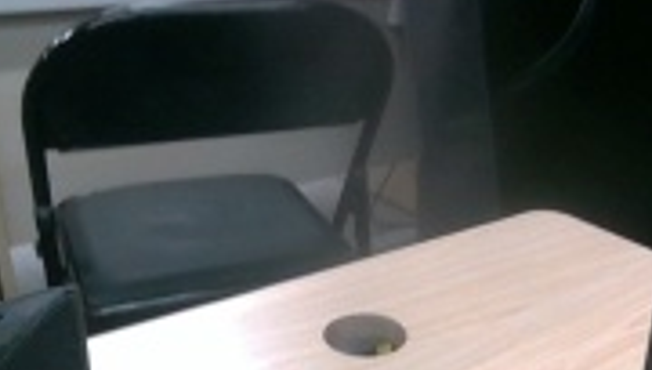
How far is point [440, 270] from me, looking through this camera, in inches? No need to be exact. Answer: 25 inches
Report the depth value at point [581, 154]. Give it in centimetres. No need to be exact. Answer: 167 centimetres
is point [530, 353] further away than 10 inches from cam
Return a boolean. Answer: true
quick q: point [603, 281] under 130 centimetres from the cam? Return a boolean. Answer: true
